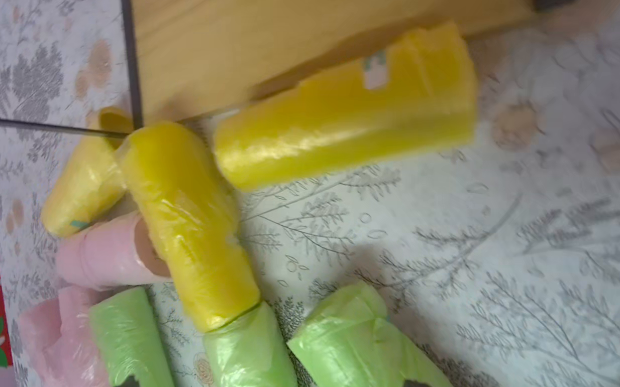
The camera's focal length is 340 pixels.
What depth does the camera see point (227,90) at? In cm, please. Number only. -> 24.7
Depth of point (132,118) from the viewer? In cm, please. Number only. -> 29.6
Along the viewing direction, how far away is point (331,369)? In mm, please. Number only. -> 173
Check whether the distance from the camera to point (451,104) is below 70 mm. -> No.
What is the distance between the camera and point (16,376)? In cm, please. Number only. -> 47.8
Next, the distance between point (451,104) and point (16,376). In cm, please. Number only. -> 70.2
